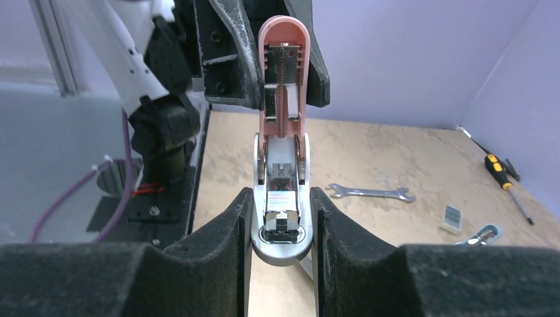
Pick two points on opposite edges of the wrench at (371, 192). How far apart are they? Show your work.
True size ≈ 14.4 cm
Edge pixels: (334, 190), (407, 195)
Apparent size = √((407 - 334)² + (195 - 190)²) = 73 px
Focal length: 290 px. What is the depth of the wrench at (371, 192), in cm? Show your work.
Distance = focal length · true size / apparent size = 290 · 14.4 / 73 = 57.2 cm
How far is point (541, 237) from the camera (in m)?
0.520
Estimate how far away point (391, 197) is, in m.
0.540
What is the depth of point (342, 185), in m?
0.546
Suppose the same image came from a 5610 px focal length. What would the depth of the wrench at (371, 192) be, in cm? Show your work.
Distance = focal length · true size / apparent size = 5610 · 14.4 / 73 = 1106.6 cm
